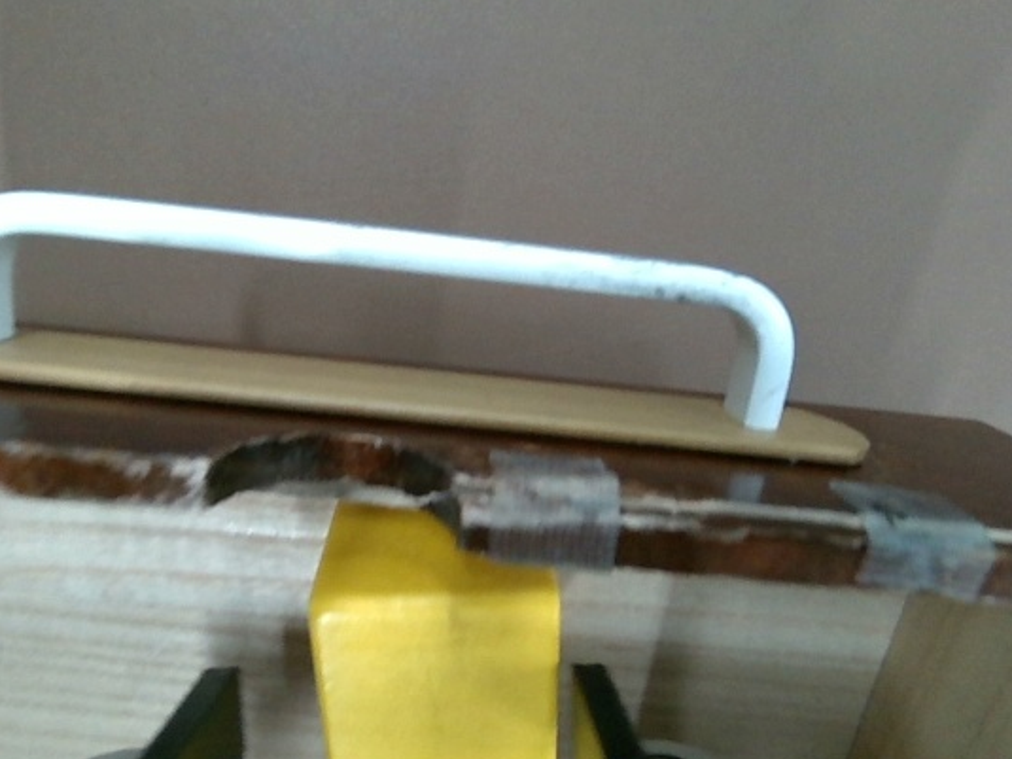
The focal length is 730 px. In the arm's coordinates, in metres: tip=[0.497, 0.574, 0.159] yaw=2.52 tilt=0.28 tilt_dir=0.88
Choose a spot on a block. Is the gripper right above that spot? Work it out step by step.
Block: pixel (437, 657)
Spot straight below the gripper: (406, 691)
Gap right in the image ≈ 0.008 m
Gap up in the image ≈ 0.021 m
Image right, in the arm's axes = (cos(yaw), sin(yaw)) = (cos(2.52), sin(2.52)) = (-0.813, 0.582)
Image up, in the arm's axes = (-sin(yaw), cos(yaw)) = (-0.582, -0.813)
Move = gap right × image right + gap up × image up = 0.008 × (-0.813, 0.582) + 0.021 × (-0.582, -0.813) = (-0.019, -0.012) m
Target = tip + move = (0.497, 0.574) + (-0.019, -0.012) = (0.478, 0.562) m
Length of the move = √((-0.019)² + (-0.012)²) = 0.022 m
Lined up (within 0.02 m)? 0.022 ≥ 0.02, so no
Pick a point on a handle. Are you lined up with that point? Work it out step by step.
Handle: pixel (377, 254)
Spot straight below the gripper: (406, 691)
Gap right in the image ≈ -0.002 m
Gap up in the image ≈ 0.096 m
Image right, in the arm's axes = (cos(yaw), sin(yaw)) = (cos(2.52), sin(2.52)) = (-0.813, 0.582)
Image up, in the arm's axes = (-sin(yaw), cos(yaw)) = (-0.582, -0.813)
Move = gap right × image right + gap up × image up = -0.002 × (-0.813, 0.582) + 0.096 × (-0.582, -0.813) = (-0.054, -0.079) m
Target = tip + move = (0.497, 0.574) + (-0.054, -0.079) = (0.443, 0.495) m
Length of the move = √((-0.054)² + (-0.079)²) = 0.096 m
Lined up (within 0.02 m)? 0.096 ≥ 0.02, so no
